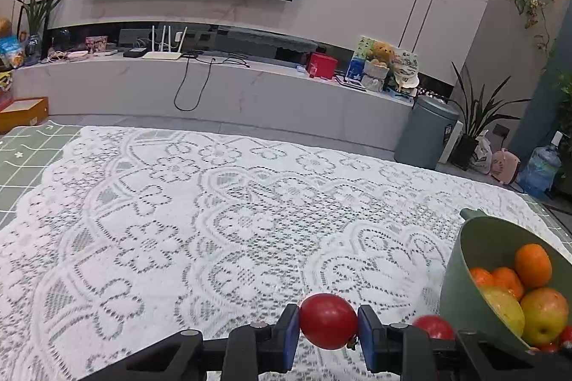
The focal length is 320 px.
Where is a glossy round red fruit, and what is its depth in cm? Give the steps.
Location: (329, 322)
Edge pixels: (328, 293), (328, 349)
Size in pixels = 349 − 293 = 56 px
Actual size ≈ 2.7 cm
Depth = focal length × actual size ÷ size in pixels = 320 × 2.7 ÷ 56 = 15.4 cm
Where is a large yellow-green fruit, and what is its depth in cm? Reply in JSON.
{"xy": [506, 307], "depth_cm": 22.7}
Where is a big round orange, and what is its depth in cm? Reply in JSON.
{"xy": [533, 265], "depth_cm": 28.1}
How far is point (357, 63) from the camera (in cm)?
167.6
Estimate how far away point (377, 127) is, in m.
1.743
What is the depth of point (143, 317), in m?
0.198
